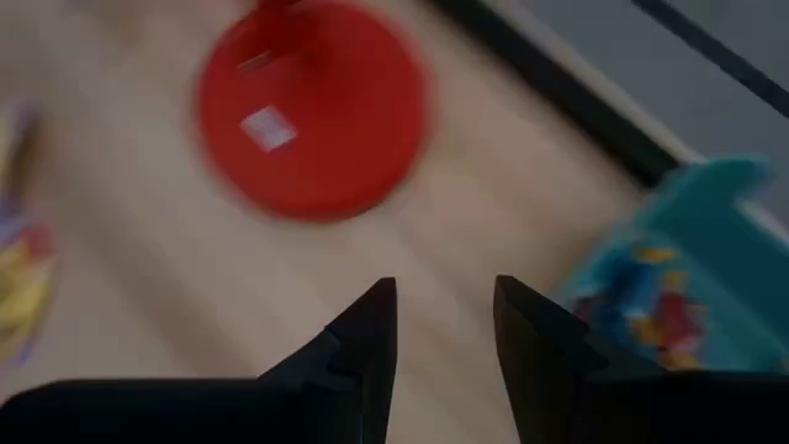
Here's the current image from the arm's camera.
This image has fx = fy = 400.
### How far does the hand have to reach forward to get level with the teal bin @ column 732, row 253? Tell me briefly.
Around 0.102 m forward.

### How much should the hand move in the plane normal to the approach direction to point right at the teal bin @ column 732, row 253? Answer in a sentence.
You'd move 0.172 m right and 0.036 m down.

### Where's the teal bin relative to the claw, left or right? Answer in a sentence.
Pretty sure it's right.

